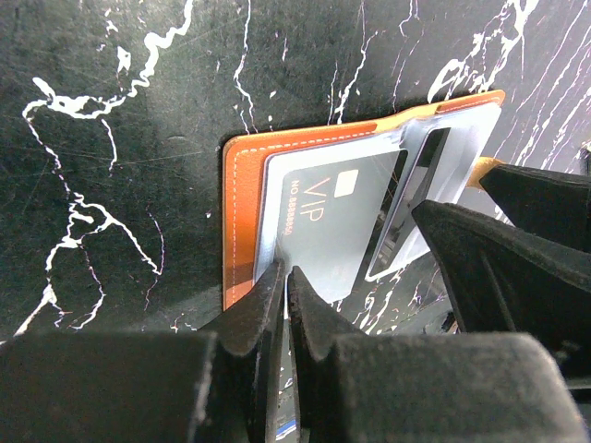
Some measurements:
Prompt: How far is pixel (451, 295) located from pixel (351, 73)? Measure in cm. No need to be exact. Return JSON.
Response: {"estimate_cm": 10}

Prompt: Taking depth into account, what's the distance between pixel (445, 115) and pixel (385, 54)? Measure in cm. No need to be exact. Return JSON.
Response: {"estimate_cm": 5}

Prompt: How far does pixel (560, 68) sit from pixel (510, 319)? Measure in cm. No need to be exact. Return JSON.
Response: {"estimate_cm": 17}

Prompt: Which one is closer to the lens, pixel (198, 153) or pixel (560, 68), in this image? Return JSON.
Response: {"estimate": "pixel (198, 153)"}

Prompt: How far away from the viewer does pixel (385, 54) sit? Measure in cm. No need to be exact. Return JSON.
Response: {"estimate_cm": 13}

